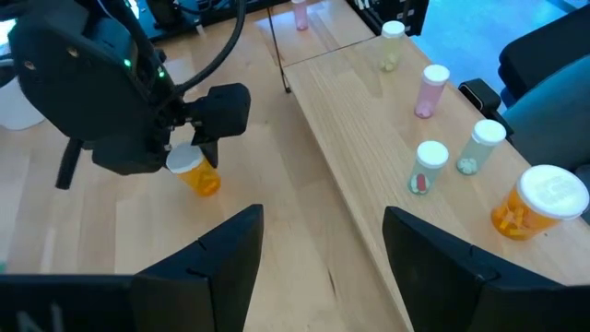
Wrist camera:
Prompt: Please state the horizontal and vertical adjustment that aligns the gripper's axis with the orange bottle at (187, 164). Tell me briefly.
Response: Move 135 mm left and 54 mm down.

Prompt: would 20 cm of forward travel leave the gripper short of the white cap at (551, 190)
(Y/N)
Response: N.

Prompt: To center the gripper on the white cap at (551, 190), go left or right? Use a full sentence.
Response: To bring the tool in line with the white cap at (551, 190), nudge it right.

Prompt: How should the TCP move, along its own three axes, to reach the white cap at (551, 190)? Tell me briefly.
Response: Shift 186 mm right, 38 mm down and 113 mm forward.

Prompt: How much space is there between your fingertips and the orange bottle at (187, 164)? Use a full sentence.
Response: The orange bottle at (187, 164) sits 263 mm from the gripper's fingertips.

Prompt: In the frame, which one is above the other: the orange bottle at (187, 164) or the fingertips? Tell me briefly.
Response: In the frame, the orange bottle at (187, 164) is above the fingertips.

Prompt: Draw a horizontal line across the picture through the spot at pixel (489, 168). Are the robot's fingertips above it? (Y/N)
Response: N.

